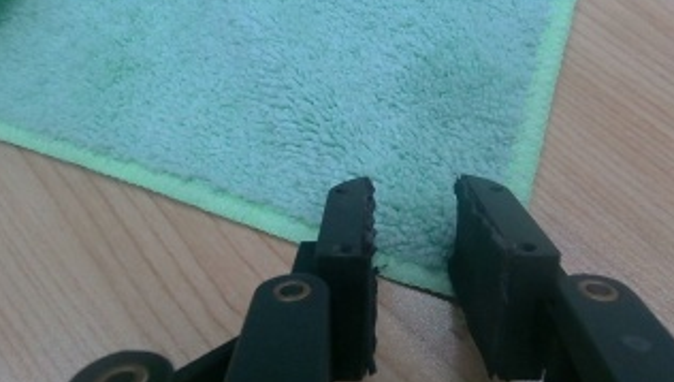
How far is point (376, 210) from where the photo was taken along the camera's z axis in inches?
3.98

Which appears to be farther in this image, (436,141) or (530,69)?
(530,69)

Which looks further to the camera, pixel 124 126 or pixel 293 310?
pixel 124 126

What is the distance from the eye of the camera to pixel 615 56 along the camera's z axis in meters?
0.127

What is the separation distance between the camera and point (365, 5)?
0.470ft

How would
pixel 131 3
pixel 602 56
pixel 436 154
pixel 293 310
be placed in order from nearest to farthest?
pixel 293 310 → pixel 436 154 → pixel 602 56 → pixel 131 3

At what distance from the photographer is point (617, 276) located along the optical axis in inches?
3.98

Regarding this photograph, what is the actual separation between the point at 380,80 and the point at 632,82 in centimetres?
7.0

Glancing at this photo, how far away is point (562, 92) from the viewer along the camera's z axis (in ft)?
0.409

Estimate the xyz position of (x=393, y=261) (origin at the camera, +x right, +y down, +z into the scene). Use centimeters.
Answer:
(1.2, 1.5, 9.5)

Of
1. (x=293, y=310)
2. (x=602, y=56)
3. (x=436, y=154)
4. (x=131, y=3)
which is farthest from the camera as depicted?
(x=131, y=3)

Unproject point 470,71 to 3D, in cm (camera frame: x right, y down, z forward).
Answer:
(3.5, -3.1, 12.0)

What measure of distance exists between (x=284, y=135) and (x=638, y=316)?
8.7 centimetres

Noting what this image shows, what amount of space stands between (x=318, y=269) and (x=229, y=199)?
0.050 meters

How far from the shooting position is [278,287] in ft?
0.231

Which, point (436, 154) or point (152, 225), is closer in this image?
point (436, 154)

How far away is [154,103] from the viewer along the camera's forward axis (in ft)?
0.457

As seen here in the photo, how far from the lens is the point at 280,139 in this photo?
0.393ft

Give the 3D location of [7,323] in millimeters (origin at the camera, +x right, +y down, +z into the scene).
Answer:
(-84, 34, 125)

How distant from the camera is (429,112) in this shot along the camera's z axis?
0.115m

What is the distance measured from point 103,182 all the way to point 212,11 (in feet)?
0.216

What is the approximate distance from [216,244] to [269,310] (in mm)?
62
